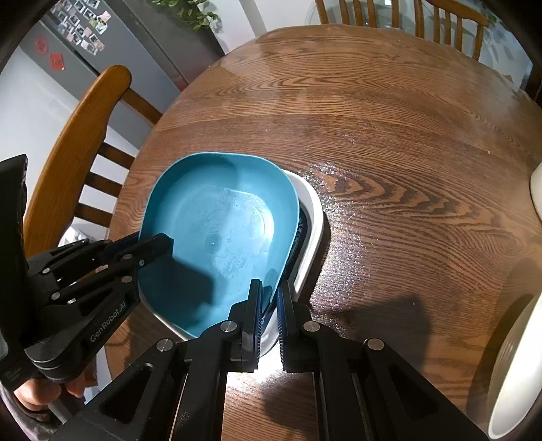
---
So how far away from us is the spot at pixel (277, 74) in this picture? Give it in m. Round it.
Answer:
Approximately 0.23 meters.
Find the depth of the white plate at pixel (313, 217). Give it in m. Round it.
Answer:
Approximately 0.13 meters.
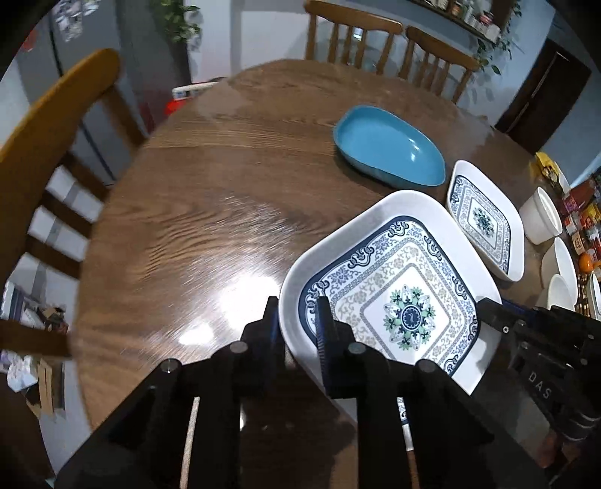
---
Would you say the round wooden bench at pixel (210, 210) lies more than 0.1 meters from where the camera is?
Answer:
Yes.
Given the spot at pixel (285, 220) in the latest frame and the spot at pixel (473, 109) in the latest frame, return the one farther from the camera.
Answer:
The spot at pixel (473, 109) in the latest frame.
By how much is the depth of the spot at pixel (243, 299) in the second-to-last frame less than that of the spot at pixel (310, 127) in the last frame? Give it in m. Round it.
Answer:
0.13 meters.
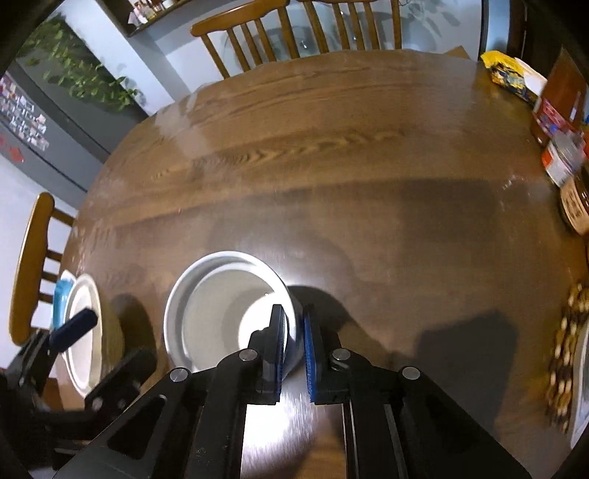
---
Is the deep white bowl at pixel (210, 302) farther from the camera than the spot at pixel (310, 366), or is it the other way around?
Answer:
The deep white bowl at pixel (210, 302).
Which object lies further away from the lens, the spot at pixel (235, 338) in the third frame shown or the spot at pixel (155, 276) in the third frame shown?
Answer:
The spot at pixel (155, 276) in the third frame shown.
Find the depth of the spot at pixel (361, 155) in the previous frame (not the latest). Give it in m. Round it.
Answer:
Approximately 0.25 meters.
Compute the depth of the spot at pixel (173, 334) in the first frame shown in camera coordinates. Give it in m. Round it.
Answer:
Approximately 0.17 meters.
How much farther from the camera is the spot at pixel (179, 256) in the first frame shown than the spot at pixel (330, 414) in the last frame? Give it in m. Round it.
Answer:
0.03 meters.
